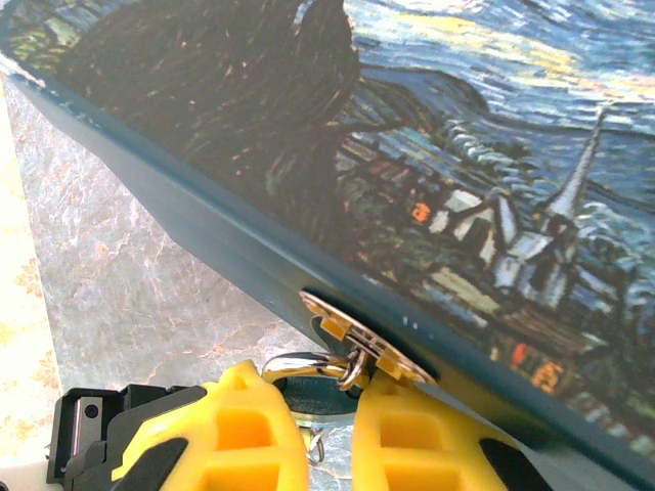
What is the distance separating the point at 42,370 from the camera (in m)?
0.58

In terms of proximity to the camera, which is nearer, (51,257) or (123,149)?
(123,149)

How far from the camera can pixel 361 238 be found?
0.06 meters

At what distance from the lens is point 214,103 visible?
2.90 inches

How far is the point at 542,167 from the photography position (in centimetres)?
6.3

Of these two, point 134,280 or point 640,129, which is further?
point 134,280

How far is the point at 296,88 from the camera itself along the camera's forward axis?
72 millimetres

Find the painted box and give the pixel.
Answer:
(430, 153)

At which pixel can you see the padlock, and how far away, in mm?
(317,397), 83 mm

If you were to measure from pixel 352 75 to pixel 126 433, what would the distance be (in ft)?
0.48

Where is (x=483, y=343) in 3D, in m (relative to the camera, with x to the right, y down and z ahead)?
(0.022, 0.015, 0.058)

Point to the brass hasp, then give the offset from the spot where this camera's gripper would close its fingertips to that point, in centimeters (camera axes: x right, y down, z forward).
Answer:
(358, 338), offset (0.5, -1.7, -1.6)

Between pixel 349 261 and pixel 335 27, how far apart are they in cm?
4.5

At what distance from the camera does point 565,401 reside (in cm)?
5.5

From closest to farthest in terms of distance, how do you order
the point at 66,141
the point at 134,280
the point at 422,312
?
1. the point at 422,312
2. the point at 134,280
3. the point at 66,141

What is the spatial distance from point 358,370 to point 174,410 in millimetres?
94

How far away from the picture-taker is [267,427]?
0.07 metres

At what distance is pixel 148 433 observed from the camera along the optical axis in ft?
0.47

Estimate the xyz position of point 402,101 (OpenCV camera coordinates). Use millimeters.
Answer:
(12, -24, 69)
